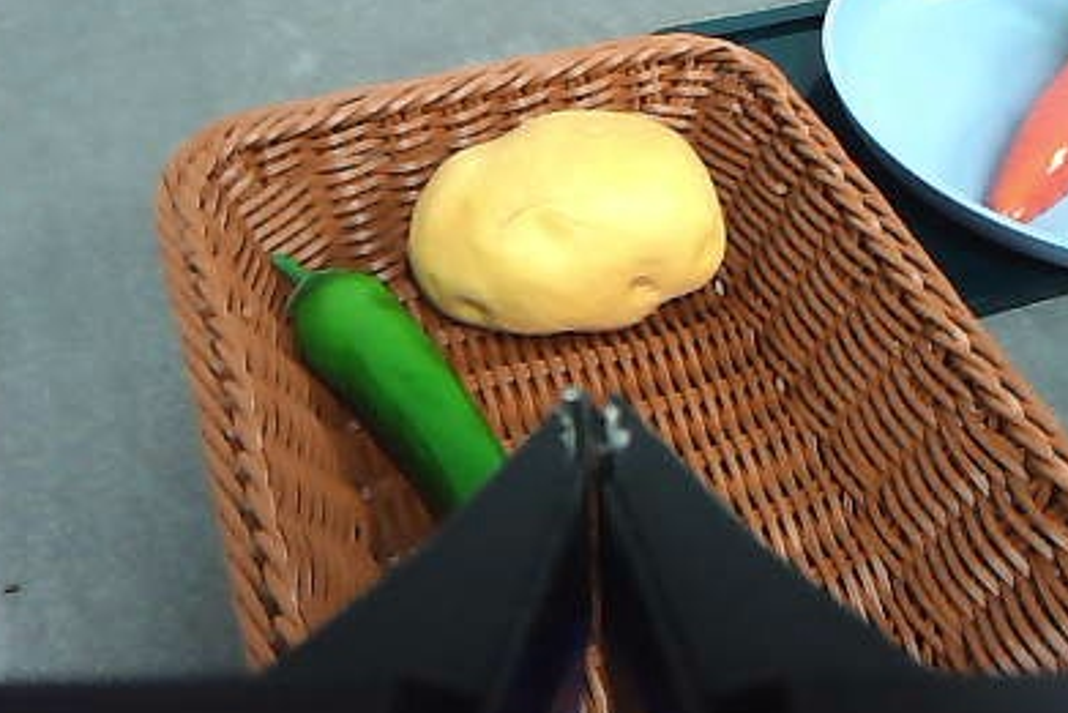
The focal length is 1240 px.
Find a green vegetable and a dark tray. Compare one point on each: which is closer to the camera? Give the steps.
Green vegetable: pixel (370, 351), depth ≈ 33.2 cm
Dark tray: pixel (995, 280), depth ≈ 41.7 cm
Compare the depths: 33.2 < 41.7
Closer to the camera: green vegetable
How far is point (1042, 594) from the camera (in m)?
0.295
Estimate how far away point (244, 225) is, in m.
0.358
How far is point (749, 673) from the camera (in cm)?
7.8
